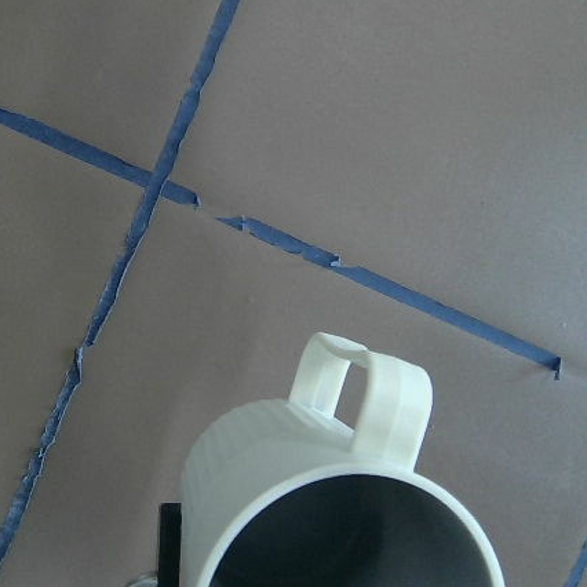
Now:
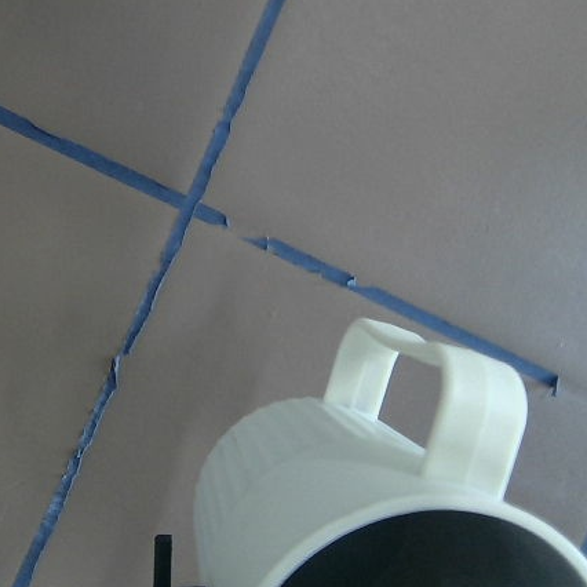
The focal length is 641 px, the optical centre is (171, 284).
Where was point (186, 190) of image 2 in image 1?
[152, 167]
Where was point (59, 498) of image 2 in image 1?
[21, 500]
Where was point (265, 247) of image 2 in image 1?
[240, 227]
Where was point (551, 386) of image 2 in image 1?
[554, 369]
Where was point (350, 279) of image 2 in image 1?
[334, 259]
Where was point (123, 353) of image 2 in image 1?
[86, 344]
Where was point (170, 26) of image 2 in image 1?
out of view
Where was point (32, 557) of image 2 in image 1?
out of view
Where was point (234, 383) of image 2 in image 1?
[210, 374]
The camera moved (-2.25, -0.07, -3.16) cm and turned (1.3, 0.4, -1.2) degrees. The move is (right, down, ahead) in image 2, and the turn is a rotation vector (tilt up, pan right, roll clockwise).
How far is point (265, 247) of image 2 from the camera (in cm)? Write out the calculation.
Match in image 1: (240, 227)
Lens distortion: small
Corrected for the turn = (240, 227) rotated by (-1.3, -0.4, 1.2) degrees = (236, 243)
Parallax in x = 236 - 265 = -29 px
Pixels from centre = 236 - 171 = 65 px
Depth = (focal length · move right - pixels from centre · move ahead) / parallax = (641 · (-2.25) - 65 · (-3.16)) / (-29) = (-1442.25 - (-205.4)) / (-29) = -1236.85 / (-29) = 42.6 cm
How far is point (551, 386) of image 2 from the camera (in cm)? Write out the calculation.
Match in image 1: (554, 369)
Lens distortion: small
Corrected for the turn = (554, 369) rotated by (-1.3, -0.4, 1.2) degrees = (547, 391)
Parallax in y = 391 - 386 = 5 px, too small to triangulate
Depth by eye ≈ 47.1 cm
